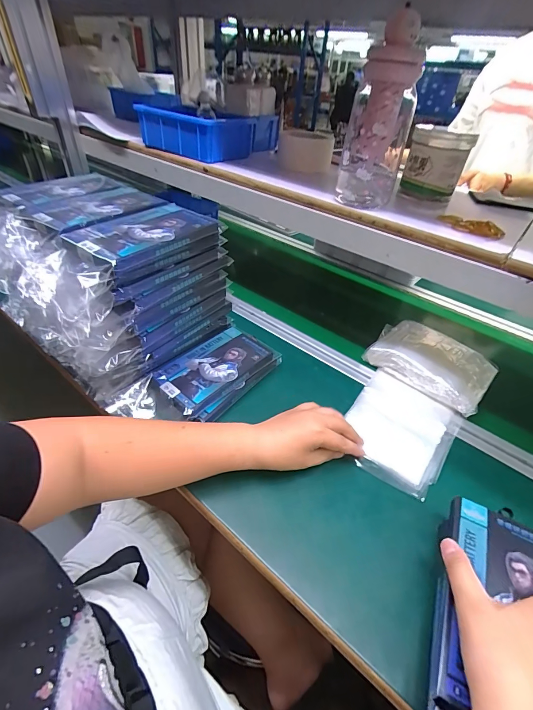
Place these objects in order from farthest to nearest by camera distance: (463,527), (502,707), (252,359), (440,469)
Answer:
1. (252,359)
2. (440,469)
3. (463,527)
4. (502,707)

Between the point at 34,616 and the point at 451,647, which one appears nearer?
the point at 34,616

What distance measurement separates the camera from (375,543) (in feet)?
1.148

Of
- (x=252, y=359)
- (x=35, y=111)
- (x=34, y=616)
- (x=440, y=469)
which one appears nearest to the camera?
(x=34, y=616)

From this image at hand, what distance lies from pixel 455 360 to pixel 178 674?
0.522m

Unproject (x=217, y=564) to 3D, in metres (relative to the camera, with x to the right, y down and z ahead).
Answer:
(-0.080, 0.343, 0.539)

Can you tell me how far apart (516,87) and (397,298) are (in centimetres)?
59.7

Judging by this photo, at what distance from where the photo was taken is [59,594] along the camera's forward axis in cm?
19.5

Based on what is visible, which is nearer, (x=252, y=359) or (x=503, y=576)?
(x=503, y=576)

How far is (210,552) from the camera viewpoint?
0.546 metres

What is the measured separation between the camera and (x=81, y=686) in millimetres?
172

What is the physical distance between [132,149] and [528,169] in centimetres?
93.5

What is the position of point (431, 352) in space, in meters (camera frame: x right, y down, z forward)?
(0.266, -0.004, 0.531)

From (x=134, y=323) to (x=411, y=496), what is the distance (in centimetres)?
38.9

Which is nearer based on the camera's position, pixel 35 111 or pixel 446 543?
pixel 446 543

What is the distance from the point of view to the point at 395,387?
517 millimetres

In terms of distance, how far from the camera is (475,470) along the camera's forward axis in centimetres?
42.3

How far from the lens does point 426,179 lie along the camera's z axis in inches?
18.66

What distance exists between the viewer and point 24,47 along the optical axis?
680 mm

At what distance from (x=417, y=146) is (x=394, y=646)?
0.585 meters

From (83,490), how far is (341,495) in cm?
27.3

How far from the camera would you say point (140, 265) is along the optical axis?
1.237ft

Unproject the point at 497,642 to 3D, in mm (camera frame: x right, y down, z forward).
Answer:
(160, 199, 228)
